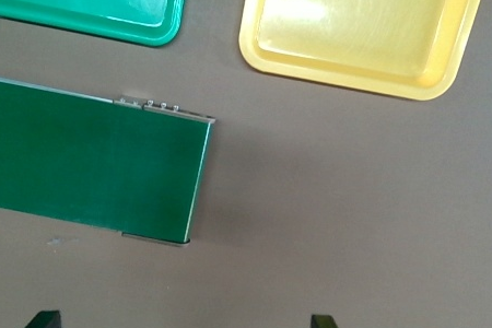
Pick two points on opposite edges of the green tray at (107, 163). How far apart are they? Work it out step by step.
Real span ≈ 14.9 cm
Edge pixels: (16, 210), (39, 86)
Apparent span = √((39 - 16)² + (210 - 86)²) = 126 px
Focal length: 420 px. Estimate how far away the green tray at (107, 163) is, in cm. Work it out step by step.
Depth = focal length · real span / apparent span = 420 · 14.9 / 126 = 49.7 cm
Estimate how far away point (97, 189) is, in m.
0.493
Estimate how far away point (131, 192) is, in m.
0.495
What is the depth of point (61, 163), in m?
0.484
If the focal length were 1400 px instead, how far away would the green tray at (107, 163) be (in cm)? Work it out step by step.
Depth = focal length · real span / apparent span = 1400 · 14.9 / 126 = 165.6 cm
